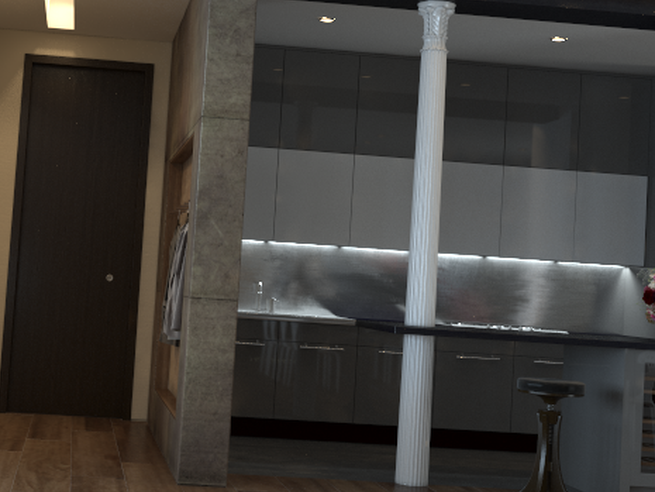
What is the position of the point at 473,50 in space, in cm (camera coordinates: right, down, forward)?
(110, -149, 960)

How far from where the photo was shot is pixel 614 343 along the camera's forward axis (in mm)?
7364

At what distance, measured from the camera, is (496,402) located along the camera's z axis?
958 centimetres

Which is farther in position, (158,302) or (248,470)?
(158,302)

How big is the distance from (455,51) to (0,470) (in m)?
4.84

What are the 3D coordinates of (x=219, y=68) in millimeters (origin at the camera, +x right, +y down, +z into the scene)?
(-605, -993, 6938)

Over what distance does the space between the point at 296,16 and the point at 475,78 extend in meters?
1.97

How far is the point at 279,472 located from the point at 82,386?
267 cm

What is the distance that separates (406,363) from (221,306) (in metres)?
1.30

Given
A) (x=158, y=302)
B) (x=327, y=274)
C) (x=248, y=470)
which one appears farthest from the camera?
(x=327, y=274)

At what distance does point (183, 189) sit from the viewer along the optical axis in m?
9.05

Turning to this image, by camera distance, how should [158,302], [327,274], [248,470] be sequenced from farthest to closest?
1. [327,274]
2. [158,302]
3. [248,470]

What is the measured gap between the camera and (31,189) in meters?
9.66

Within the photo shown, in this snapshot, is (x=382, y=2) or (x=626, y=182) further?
(x=626, y=182)

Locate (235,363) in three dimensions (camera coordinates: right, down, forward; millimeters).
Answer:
(-675, 858, 9201)

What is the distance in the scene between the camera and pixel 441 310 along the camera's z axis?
10338mm

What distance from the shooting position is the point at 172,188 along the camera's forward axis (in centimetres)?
925

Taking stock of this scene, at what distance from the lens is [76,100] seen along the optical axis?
32.0 feet

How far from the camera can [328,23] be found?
8.86m

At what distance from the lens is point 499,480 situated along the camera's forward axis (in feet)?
26.5

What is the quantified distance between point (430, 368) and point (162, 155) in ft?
10.6

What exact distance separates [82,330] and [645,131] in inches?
187

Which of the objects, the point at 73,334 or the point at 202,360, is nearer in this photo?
the point at 202,360
